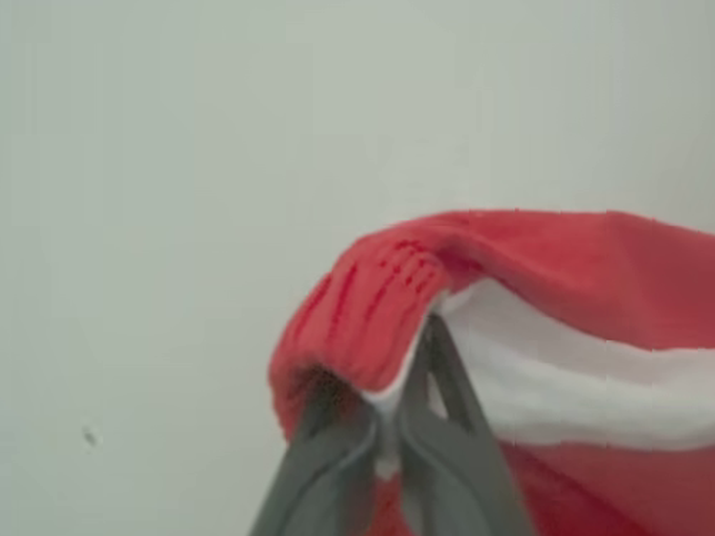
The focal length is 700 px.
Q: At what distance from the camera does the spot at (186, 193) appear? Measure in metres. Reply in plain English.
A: From the viewpoint of this photo, the spot at (186, 193) is 0.396 m away.
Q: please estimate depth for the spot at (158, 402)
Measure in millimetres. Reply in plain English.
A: The camera sees the spot at (158, 402) at a depth of 398 mm.
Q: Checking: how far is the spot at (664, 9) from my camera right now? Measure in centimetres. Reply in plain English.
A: The spot at (664, 9) lies at roughly 55.5 cm from the camera.
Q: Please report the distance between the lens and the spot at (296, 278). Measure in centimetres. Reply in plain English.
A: The distance between the lens and the spot at (296, 278) is 43.2 cm.
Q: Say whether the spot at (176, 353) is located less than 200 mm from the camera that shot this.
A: No.
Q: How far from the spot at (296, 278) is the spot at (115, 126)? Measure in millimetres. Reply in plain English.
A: The 3D distance between the spot at (115, 126) and the spot at (296, 278) comes to 134 mm.
